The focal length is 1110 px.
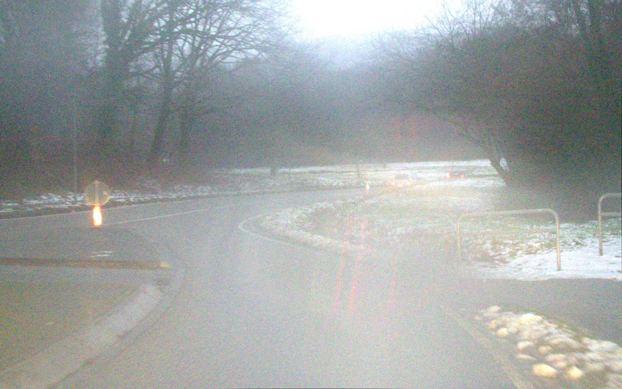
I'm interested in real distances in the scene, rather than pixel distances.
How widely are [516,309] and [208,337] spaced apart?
14.6 ft

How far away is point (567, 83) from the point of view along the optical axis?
41.6 metres

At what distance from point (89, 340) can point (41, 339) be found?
453mm

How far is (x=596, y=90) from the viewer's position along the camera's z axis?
41064 millimetres

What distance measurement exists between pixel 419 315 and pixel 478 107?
36774 millimetres

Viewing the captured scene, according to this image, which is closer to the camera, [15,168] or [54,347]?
[54,347]

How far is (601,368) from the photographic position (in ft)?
28.0

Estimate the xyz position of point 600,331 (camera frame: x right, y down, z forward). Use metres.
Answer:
(2.61, 1.25, 9.95)

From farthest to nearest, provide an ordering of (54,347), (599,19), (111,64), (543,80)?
(111,64) > (543,80) > (599,19) > (54,347)

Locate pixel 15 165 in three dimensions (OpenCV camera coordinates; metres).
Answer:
(-14.00, -1.17, 53.03)

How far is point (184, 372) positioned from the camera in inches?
341

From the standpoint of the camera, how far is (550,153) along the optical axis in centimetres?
4057

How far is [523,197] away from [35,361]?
1660 inches

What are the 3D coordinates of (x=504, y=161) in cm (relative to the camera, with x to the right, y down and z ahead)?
(859, -128, 4882)

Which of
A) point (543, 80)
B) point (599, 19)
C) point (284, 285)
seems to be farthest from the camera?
point (543, 80)

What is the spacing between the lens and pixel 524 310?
13494 mm

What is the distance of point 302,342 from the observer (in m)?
10.5

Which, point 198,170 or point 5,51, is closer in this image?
point 5,51

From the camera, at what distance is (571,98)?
143 feet

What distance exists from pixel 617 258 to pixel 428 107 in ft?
98.5

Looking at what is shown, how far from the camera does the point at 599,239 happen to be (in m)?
24.8

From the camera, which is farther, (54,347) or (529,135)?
(529,135)

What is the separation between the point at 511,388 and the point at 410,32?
3982cm
